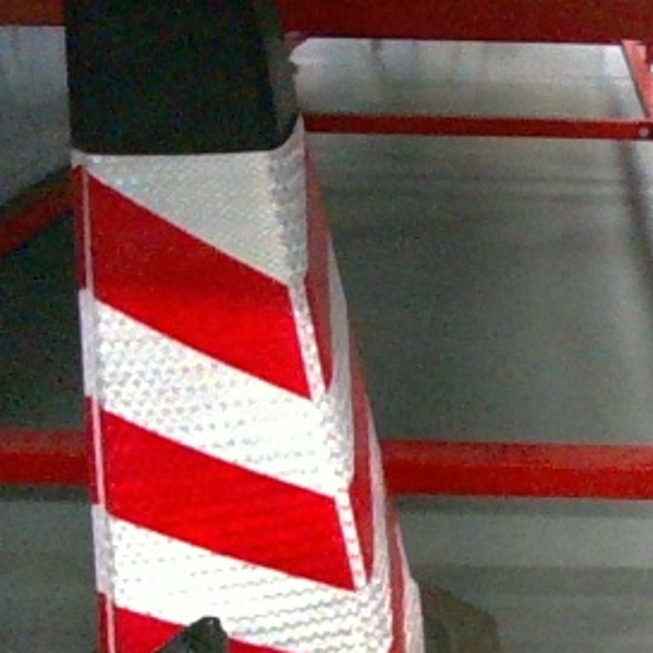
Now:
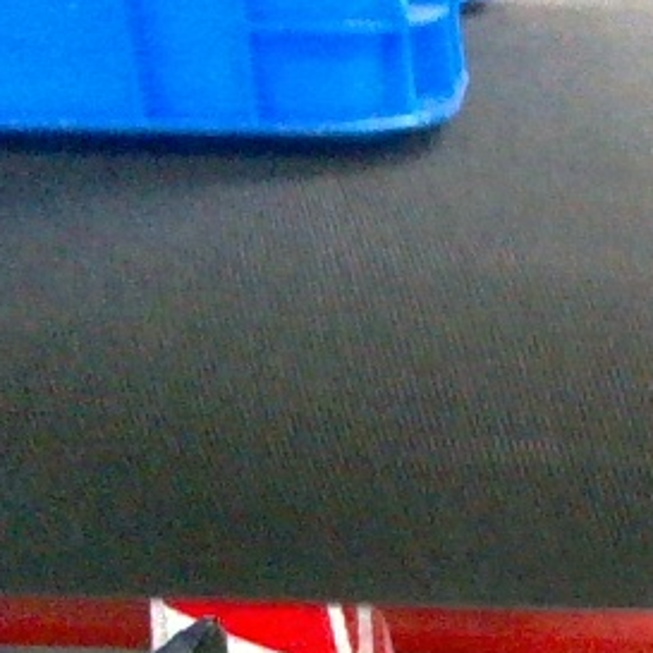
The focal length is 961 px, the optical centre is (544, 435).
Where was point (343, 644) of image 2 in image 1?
[313, 367]
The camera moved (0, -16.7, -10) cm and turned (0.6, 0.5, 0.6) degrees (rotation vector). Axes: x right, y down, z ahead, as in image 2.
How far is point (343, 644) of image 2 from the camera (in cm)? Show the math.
Match in image 1: (313, 367)
Lens distortion: small
Corrected for the turn = (313, 367) rotated by (-0.6, -0.5, -0.6) degrees = (304, 379)
Disparity in y = 379 - 644 = -265 px
Pixels from centre = 379 - 435 = -56 px
Depth = (focal length * move down - pixels from centre * move ahead) / disparity = (961 * (-16.7) - (-56) * (-10)) / (-265) = (-16048.7 - 560) / (-265) = -16608.7 / (-265) = 62.7 cm
